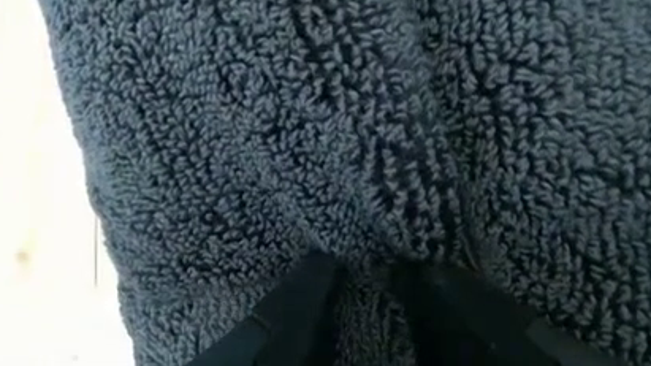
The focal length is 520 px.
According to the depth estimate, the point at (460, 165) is 9.6 cm from the camera.
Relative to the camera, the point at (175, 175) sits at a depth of 10.9 cm.
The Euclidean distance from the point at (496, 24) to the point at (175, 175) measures 7.0 cm.
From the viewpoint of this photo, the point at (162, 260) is 11.3 cm away.
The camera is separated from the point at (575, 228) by 9.2 cm.
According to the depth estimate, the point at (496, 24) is 9.3 cm from the camera.
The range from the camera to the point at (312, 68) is 9.7 cm.
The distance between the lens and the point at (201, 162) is 10.7 cm.
